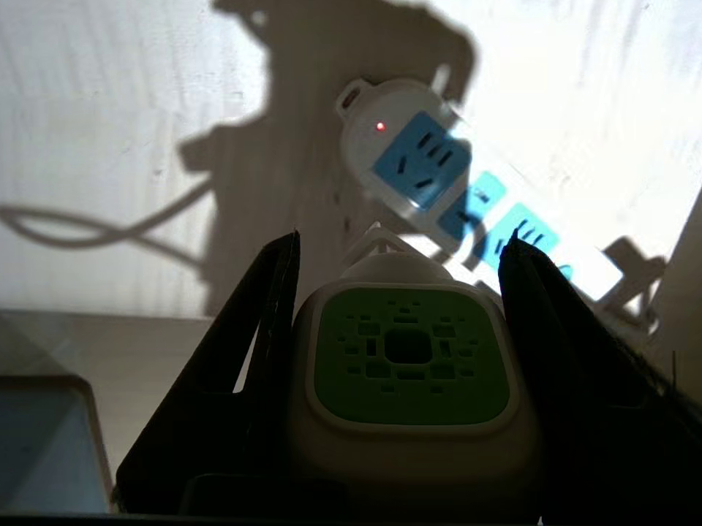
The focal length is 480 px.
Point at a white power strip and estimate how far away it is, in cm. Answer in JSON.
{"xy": [416, 158], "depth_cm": 21.8}
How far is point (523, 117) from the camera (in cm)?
25.3
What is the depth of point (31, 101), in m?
0.22
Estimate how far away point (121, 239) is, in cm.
26.2
